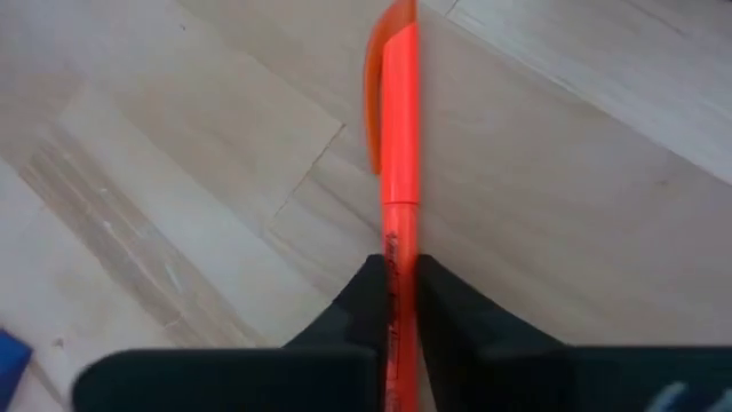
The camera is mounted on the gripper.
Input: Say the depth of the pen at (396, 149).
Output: Looks like 0.091 metres.
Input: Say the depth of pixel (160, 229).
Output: Looks like 0.110 metres.
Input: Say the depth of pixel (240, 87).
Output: Looks like 0.108 metres.
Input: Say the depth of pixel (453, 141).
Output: Looks like 0.094 metres.
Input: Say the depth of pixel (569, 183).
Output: Looks like 0.087 metres.
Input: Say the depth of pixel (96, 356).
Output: Looks like 0.111 metres.
